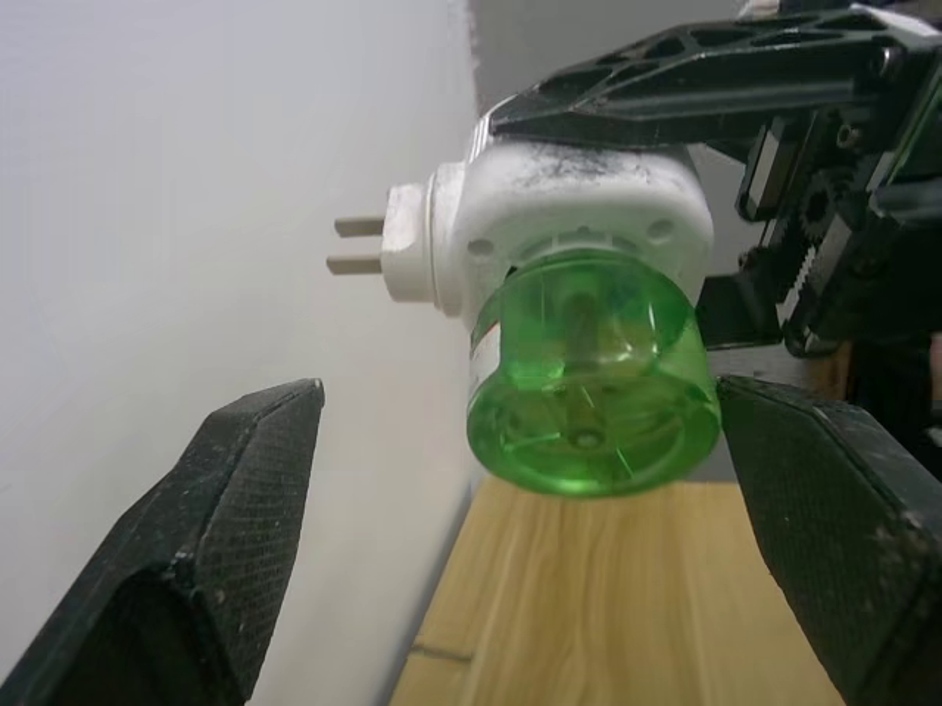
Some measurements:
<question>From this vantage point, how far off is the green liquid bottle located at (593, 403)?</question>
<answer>The green liquid bottle located at (593, 403) sits about 94 mm away.</answer>
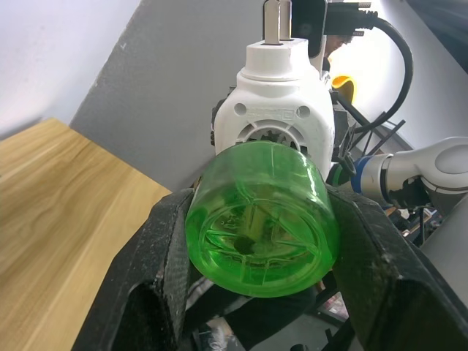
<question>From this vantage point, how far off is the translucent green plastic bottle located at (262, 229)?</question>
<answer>The translucent green plastic bottle located at (262, 229) sits about 85 mm away.</answer>
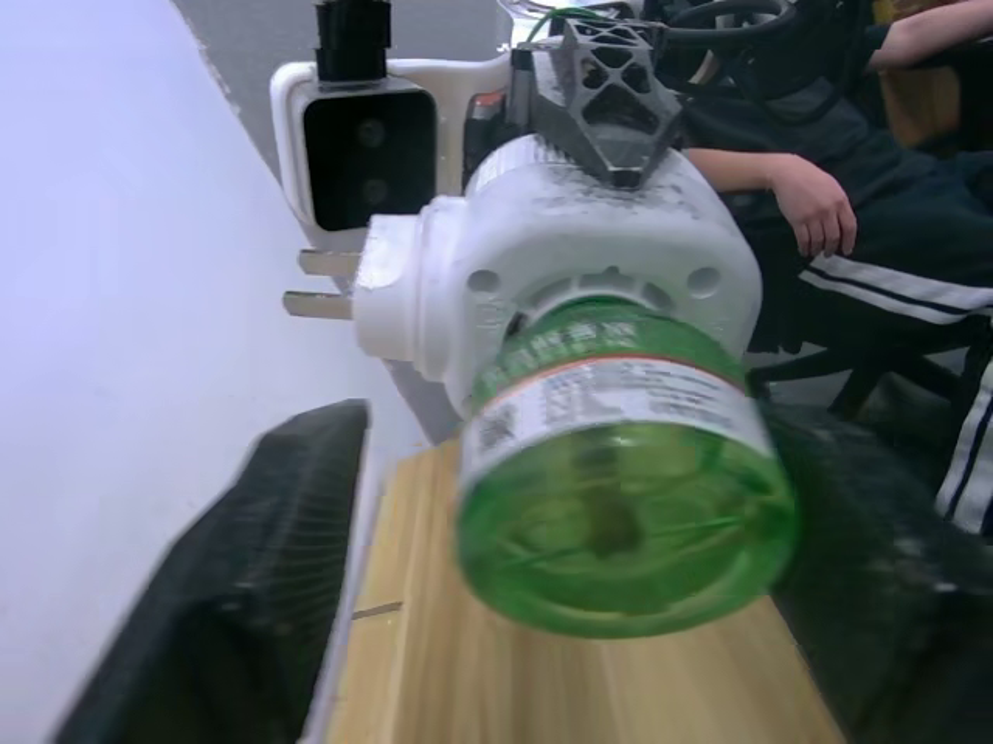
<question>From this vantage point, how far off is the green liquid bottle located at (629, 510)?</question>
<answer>The green liquid bottle located at (629, 510) sits about 76 mm away.</answer>
